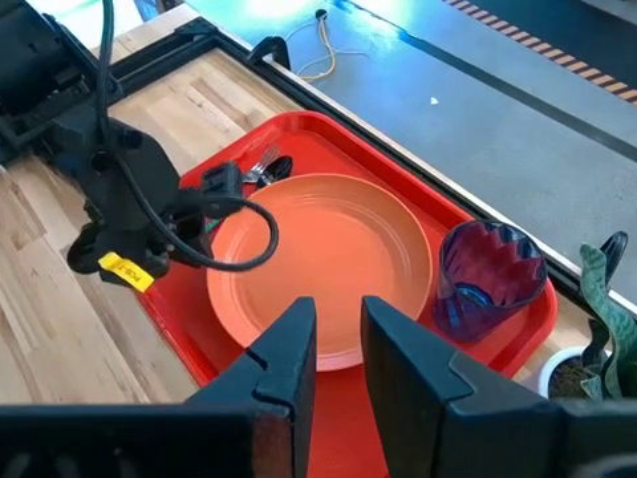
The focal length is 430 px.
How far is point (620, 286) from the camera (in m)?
1.344
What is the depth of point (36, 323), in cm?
51.1
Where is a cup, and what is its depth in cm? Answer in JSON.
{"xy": [489, 276], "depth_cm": 42.9}
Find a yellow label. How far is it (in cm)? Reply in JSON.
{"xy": [125, 271], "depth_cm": 33.9}
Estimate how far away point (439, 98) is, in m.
1.931
